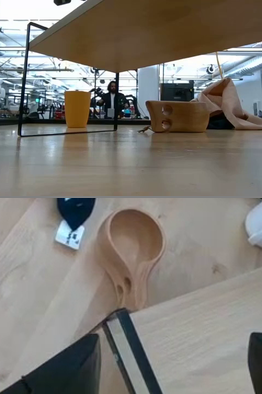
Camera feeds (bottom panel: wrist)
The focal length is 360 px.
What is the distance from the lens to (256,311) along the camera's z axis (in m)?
0.417

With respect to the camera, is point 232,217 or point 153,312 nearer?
point 153,312

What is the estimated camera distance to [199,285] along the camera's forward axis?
58.0cm

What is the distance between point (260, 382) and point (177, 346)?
10.40 inches

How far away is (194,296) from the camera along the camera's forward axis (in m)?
0.389

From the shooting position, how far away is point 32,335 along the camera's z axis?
1.487ft

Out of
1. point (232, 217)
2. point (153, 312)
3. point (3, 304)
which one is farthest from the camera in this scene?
point (232, 217)

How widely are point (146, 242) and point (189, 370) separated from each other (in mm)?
231

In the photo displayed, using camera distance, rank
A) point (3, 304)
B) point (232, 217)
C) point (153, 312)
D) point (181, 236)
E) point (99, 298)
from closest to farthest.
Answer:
point (153, 312) → point (3, 304) → point (99, 298) → point (181, 236) → point (232, 217)

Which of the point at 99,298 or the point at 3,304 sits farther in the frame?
the point at 99,298

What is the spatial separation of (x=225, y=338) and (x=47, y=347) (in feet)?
0.723

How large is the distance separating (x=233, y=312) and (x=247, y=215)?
343 mm

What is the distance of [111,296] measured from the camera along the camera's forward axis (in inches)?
20.19

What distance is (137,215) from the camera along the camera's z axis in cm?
50.8

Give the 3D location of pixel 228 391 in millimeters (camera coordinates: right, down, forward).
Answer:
(101, 99, 366)

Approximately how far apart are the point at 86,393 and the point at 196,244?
545mm

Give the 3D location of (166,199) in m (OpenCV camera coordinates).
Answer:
(0.062, -0.168, 0.614)

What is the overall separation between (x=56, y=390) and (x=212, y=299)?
34.4 cm

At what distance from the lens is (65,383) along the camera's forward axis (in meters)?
0.074

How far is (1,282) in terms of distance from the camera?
459 millimetres

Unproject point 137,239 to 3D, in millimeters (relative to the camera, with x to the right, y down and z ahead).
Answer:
(10, -85, 531)

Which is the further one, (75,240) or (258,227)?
(258,227)

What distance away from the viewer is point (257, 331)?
407mm
